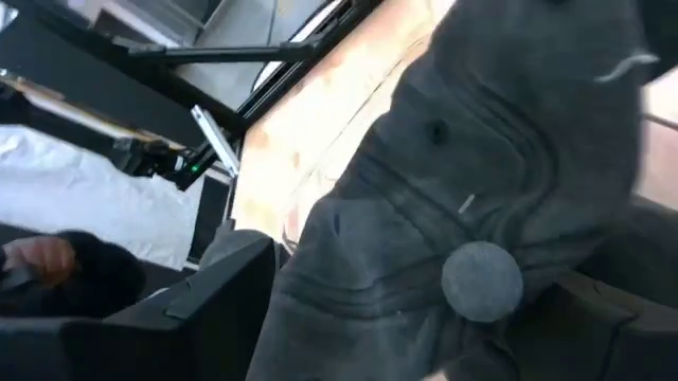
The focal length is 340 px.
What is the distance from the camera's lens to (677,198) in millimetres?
178

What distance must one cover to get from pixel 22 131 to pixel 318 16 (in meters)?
2.219

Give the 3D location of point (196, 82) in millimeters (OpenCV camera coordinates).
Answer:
(-265, -207, 631)

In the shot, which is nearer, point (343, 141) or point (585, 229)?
point (585, 229)

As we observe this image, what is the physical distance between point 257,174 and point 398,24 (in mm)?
319

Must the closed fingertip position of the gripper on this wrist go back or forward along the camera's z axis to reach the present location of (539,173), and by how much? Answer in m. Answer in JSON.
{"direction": "back", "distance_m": 0.033}

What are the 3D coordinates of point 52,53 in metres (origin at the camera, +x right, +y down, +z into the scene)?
(-1.926, -0.943, 2.271)

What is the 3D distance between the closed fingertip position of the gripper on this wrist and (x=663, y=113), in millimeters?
208

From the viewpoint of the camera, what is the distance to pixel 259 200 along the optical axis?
1.771 ft

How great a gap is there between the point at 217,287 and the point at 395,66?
0.401m

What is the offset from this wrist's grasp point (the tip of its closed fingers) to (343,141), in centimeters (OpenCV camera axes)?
(-0.6, -8.5, 32.4)

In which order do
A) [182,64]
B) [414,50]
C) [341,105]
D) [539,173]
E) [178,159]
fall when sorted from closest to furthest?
[539,173]
[414,50]
[341,105]
[182,64]
[178,159]

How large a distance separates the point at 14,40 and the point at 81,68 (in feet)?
1.118

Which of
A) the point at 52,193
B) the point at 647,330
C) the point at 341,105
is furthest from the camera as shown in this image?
the point at 52,193

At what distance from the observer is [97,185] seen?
2.185 meters

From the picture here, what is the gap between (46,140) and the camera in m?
2.043

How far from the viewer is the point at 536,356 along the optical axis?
7.8 centimetres

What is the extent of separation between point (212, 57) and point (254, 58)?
7.1 centimetres

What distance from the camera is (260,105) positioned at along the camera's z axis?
66.9 centimetres

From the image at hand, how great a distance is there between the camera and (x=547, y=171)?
7.6 cm

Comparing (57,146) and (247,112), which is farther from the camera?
(57,146)

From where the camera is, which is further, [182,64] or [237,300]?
[182,64]

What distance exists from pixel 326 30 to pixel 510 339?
1.853 ft

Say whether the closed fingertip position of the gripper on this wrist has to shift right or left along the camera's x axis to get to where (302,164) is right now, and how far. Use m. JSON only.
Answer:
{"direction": "left", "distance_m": 0.063}

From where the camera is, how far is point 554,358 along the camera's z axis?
0.237ft

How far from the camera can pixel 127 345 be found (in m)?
0.045

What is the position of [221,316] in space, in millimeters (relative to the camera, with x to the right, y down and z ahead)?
(-24, 25, 70)
